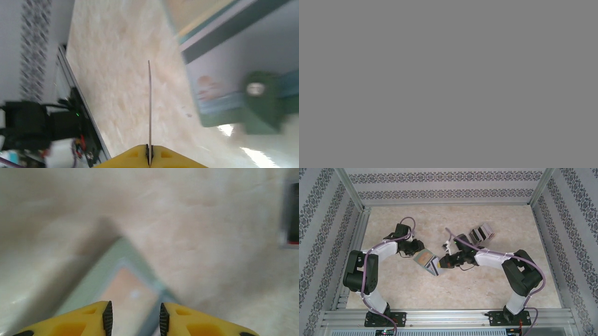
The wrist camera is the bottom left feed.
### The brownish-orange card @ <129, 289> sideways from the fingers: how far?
Left by 0.6 centimetres.

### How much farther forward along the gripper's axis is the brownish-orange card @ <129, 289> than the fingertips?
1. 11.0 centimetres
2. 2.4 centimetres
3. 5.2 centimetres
3

